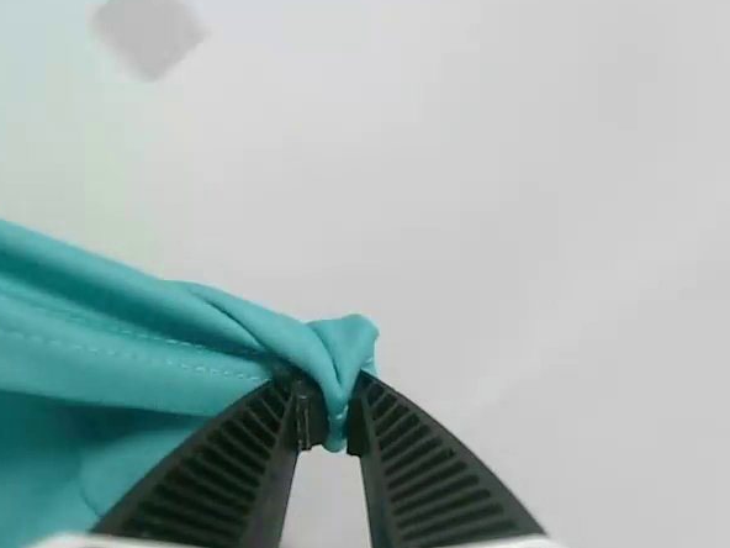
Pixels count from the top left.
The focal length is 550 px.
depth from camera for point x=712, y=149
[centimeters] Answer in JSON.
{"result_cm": 36.7}

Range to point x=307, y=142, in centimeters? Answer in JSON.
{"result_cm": 37.2}

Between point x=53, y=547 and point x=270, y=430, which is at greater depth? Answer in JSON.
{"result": "point x=270, y=430"}

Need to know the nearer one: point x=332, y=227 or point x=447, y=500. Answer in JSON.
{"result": "point x=447, y=500"}

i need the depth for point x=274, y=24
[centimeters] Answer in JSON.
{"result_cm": 37.3}

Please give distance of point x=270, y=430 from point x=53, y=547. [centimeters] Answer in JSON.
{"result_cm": 4.5}

